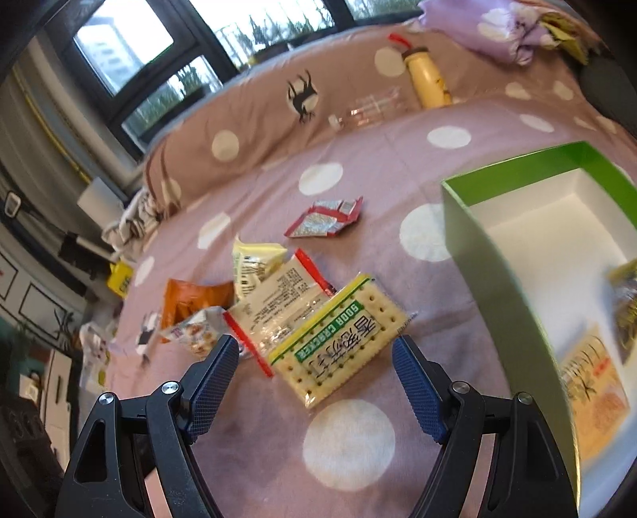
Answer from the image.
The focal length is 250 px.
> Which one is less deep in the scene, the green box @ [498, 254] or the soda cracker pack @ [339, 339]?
The green box
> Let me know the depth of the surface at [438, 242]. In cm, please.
20.2 cm
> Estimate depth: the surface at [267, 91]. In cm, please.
40.0 cm
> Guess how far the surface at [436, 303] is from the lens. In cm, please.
17.3 cm
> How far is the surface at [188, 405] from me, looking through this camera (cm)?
6.5 cm
